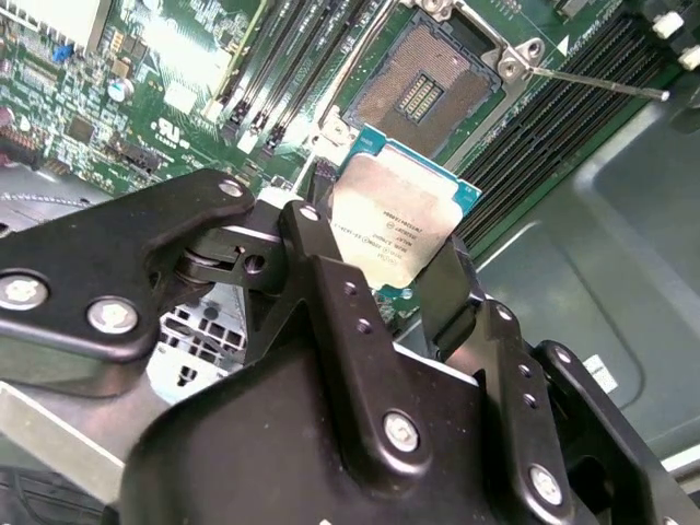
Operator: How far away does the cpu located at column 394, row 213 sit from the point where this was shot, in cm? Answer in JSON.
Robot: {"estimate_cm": 14.3}
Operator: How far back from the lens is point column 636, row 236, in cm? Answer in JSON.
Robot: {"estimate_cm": 18.3}
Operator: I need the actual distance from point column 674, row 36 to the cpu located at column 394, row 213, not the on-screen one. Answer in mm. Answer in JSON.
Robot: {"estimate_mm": 143}
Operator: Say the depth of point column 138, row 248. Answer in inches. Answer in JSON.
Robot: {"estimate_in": 3.0}
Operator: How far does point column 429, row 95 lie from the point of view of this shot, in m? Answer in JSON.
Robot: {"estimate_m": 0.206}
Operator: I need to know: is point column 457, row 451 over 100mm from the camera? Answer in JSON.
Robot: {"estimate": false}
